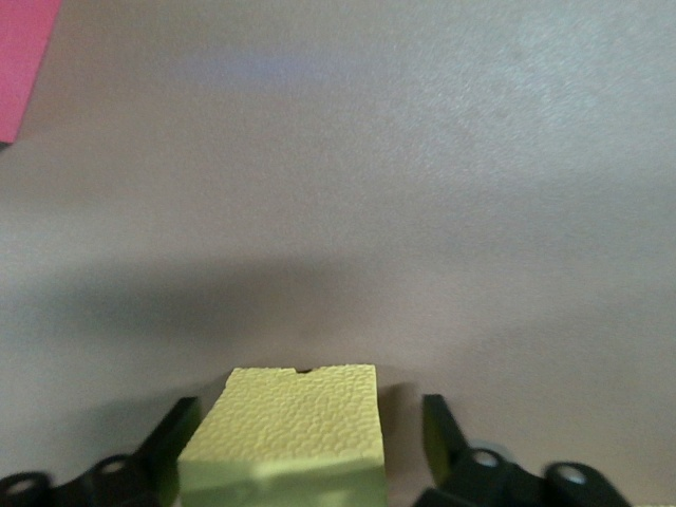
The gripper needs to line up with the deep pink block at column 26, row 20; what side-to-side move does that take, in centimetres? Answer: left: 9.5 centimetres
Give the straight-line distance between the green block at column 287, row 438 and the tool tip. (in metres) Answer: approximately 0.049 metres
